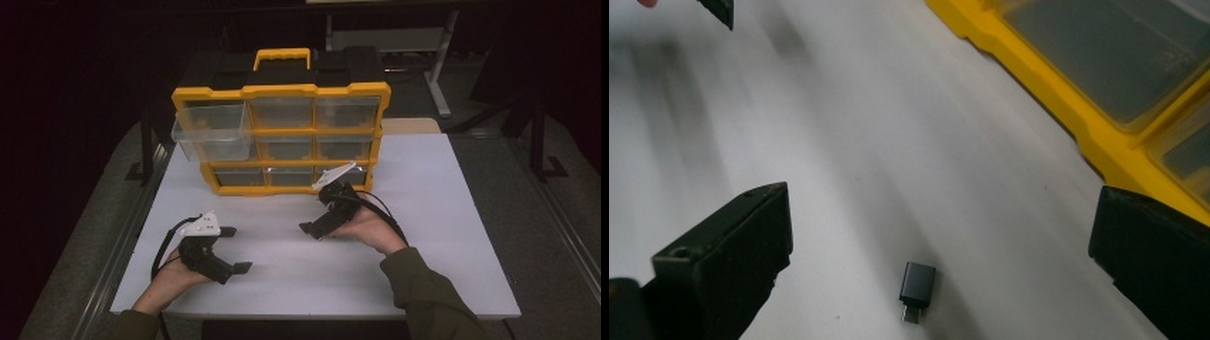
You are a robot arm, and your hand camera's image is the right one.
Query: Give me the range from the camera to the small black USB adapter @ 917,282. In centimeters, please. Round it.
Result: 15
Query: Would a ruler show the small black USB adapter @ 917,282 as wider than 3 centimetres?
Result: nope
